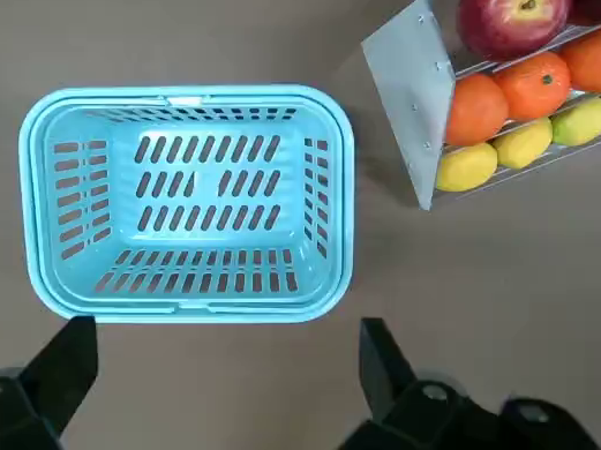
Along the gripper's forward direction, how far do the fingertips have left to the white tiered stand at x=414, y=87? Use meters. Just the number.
0.324
